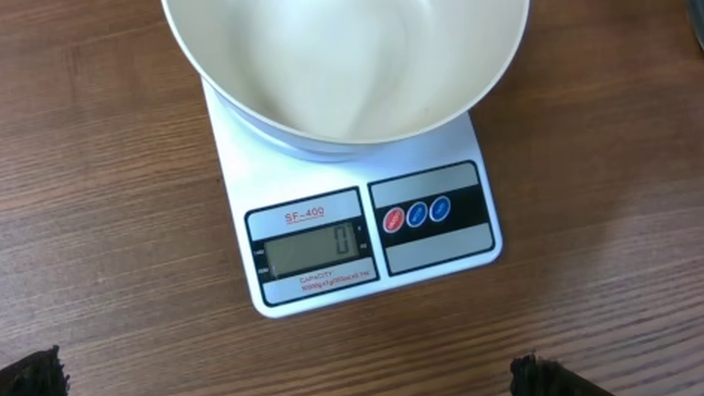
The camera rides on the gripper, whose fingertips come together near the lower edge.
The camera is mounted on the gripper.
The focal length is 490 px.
From the end effector fingertips to the scale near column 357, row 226 it is 18.8 centimetres.
